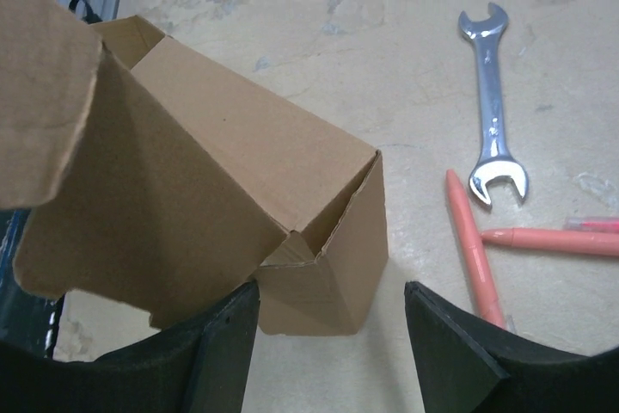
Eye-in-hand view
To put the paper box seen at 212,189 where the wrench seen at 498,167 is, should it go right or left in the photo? Right.
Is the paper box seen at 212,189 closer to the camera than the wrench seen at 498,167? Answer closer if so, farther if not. Closer.
